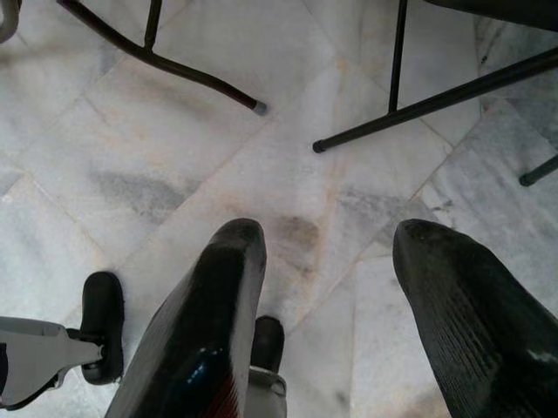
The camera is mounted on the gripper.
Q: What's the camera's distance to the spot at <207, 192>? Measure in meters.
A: 0.682 meters
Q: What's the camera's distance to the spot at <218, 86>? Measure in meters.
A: 0.638 meters
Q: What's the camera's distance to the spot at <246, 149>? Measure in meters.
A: 0.698 meters
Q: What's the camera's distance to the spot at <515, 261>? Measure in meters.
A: 0.669 meters
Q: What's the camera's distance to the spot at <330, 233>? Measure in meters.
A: 0.670 meters
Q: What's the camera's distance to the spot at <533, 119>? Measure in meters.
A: 0.716 meters
